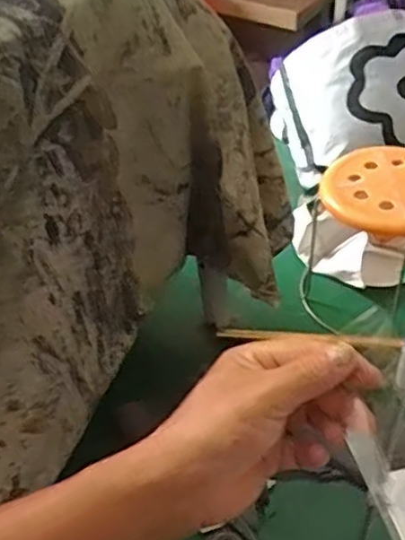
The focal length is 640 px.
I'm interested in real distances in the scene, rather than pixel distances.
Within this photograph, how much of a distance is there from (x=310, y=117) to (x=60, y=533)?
3.682 feet

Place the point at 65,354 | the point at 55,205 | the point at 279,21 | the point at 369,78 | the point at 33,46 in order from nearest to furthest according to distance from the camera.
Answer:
the point at 33,46
the point at 55,205
the point at 65,354
the point at 369,78
the point at 279,21

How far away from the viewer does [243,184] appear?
834 mm

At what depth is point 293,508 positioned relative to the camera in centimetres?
91.3

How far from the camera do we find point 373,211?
1072 millimetres

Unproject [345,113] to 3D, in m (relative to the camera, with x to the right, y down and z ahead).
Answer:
(0.283, -0.309, 1.293)

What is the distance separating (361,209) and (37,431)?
642 millimetres

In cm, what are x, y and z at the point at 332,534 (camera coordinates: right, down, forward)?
(18.2, 37.0, 87.6)

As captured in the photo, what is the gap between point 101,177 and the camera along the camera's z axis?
0.679 m

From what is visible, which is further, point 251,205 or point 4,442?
point 251,205

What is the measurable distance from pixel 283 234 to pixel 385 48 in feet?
1.597

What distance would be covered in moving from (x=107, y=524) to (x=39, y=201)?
37.3 cm

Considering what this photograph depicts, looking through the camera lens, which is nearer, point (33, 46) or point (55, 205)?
point (33, 46)

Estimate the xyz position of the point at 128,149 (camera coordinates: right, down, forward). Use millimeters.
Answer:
(-83, -136, 744)

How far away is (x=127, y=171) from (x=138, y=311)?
0.696ft

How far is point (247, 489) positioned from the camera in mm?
365

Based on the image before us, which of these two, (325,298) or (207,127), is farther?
(325,298)

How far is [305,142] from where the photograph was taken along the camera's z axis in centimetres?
134.0

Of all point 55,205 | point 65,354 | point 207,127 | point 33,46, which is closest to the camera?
point 33,46

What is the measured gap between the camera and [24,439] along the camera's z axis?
0.711 m

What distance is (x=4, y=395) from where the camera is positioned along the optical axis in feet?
2.216

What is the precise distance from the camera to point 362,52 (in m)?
1.296

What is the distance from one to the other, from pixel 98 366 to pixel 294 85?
0.807 meters
